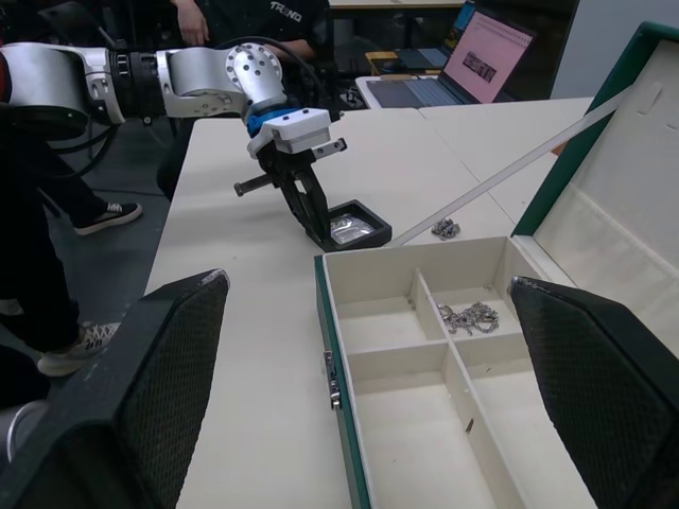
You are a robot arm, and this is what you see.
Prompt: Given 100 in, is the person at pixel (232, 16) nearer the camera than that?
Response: yes

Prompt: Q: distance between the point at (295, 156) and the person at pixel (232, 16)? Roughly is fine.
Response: 46 in

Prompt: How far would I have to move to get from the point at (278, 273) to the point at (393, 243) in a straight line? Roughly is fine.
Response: 5 in

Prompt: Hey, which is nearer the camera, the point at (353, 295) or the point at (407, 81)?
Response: the point at (353, 295)

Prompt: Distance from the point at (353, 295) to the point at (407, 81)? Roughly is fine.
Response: 45 in

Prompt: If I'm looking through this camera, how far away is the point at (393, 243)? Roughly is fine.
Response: 13 in

